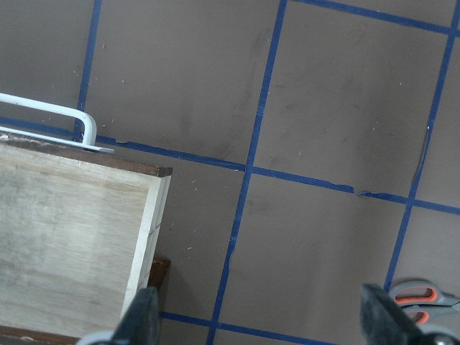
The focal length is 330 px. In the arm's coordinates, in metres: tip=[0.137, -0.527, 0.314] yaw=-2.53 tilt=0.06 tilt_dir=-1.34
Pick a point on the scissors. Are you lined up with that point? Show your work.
Scissors: pixel (422, 301)
Spot straight below the gripper: (237, 203)
Gap right in the picture ≈ 0.272 m
Gap up in the picture ≈ -0.153 m
Picture right, in the arm's axes = (cos(yaw), sin(yaw)) = (cos(-2.53), sin(-2.53)) = (-0.819, -0.574)
Picture up, in the arm's axes = (-sin(yaw), cos(yaw)) = (0.574, -0.819)
Move = gap right × picture right + gap up × picture up = 0.272 × (-0.819, -0.574) + (-0.153) × (0.574, -0.819) = (-0.311, -0.031) m
Goal = tip + move = (0.137, -0.527) + (-0.311, -0.031) = (-0.174, -0.558) m
Distance to move = √((-0.311)² + (-0.031)²) = 0.313 m
Lined up (within 0.02 m)? 0.313 ≥ 0.02, so no
